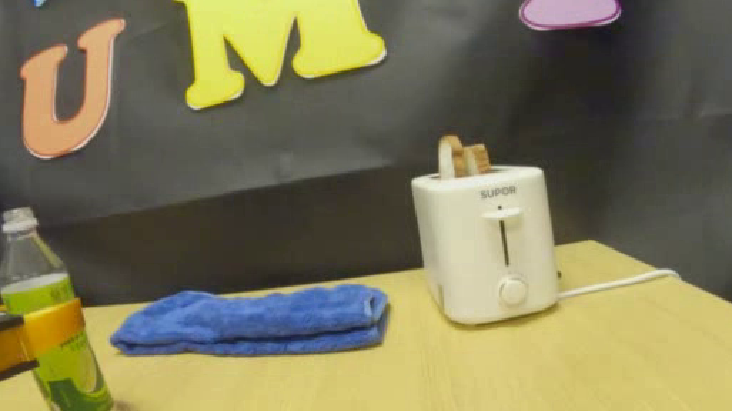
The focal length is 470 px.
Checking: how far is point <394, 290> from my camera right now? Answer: Approximately 62.7 centimeters.
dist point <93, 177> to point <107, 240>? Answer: Straight line: 14.5 centimeters.
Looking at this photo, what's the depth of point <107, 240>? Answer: Its depth is about 78.4 centimeters.
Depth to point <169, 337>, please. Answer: Its depth is about 48.8 centimeters.
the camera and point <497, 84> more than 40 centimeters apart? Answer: Yes
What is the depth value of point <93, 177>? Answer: It's roughly 78.7 centimeters from the lens.
